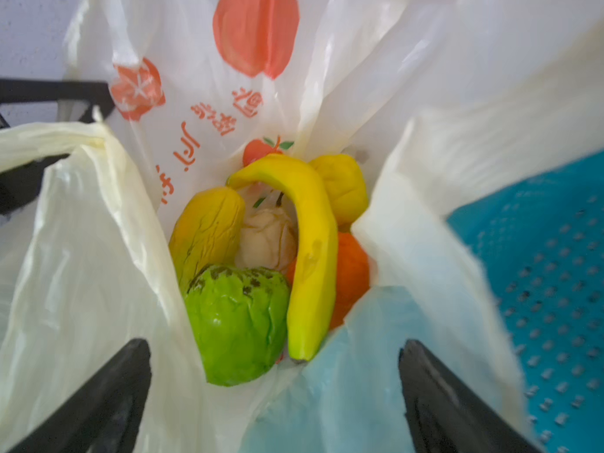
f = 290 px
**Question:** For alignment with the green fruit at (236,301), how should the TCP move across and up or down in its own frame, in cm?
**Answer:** 2.1 to the left, 4.4 down

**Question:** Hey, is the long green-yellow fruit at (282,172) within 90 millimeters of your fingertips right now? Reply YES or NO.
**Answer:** NO.

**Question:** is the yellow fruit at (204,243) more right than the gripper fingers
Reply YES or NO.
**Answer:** NO.

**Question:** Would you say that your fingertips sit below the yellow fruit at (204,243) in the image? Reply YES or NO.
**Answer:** YES.

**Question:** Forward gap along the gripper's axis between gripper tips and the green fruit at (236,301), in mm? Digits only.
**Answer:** 64

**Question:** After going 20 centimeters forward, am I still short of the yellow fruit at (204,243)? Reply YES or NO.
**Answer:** NO.

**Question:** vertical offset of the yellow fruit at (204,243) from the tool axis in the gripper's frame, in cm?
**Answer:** 4.1 down

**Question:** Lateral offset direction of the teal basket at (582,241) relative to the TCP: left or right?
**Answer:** right

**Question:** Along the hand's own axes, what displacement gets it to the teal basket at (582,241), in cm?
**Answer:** 23.3 to the right, 4.4 down, 11.6 forward

